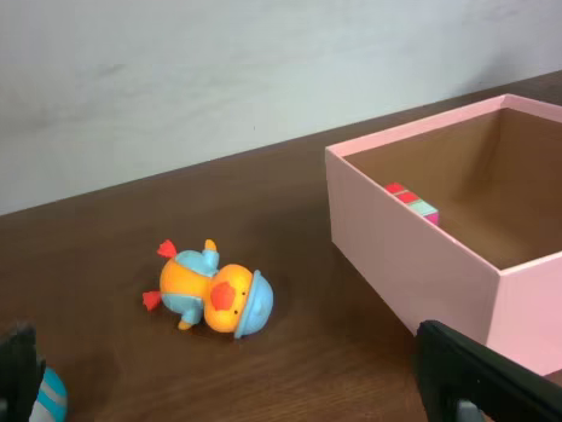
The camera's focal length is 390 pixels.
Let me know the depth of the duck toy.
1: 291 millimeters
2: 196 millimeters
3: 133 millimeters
1: 291 millimeters
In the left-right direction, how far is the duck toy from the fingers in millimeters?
left by 6 millimeters
